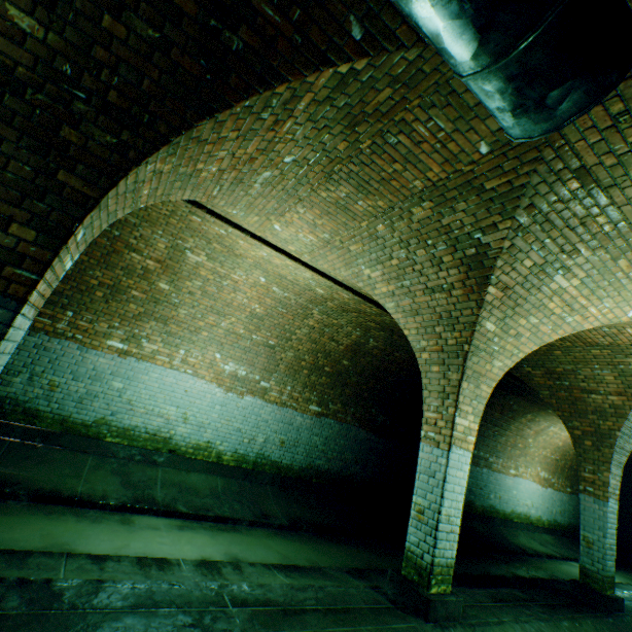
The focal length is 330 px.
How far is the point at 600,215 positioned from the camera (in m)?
3.30

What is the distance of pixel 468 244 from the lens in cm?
387

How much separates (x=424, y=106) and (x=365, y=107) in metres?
0.49

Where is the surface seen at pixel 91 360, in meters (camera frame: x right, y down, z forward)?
(-4.42, 0.87, 6.44)

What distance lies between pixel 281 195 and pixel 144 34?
231 cm

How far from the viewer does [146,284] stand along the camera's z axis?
679 centimetres

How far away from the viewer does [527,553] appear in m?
10.9

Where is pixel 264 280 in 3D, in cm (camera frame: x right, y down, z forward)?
(-114, -78, 716)

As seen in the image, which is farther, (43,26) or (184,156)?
(184,156)

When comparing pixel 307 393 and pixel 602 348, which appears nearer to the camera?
pixel 602 348

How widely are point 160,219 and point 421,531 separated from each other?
637cm

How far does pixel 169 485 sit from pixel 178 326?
10.4 ft

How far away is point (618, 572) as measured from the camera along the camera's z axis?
12840 mm

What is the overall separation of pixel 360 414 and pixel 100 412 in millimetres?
6528

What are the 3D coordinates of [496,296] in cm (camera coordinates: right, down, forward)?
(222, -24, 407)

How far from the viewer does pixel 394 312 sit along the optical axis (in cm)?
527

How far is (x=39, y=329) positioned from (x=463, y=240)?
728 centimetres

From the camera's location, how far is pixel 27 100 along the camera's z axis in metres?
2.13

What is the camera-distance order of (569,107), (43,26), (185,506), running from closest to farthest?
(569,107), (43,26), (185,506)

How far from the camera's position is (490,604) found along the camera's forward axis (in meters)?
4.62

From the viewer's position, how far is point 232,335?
778cm

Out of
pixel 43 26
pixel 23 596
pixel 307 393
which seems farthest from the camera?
pixel 307 393

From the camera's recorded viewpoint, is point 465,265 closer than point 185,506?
Yes
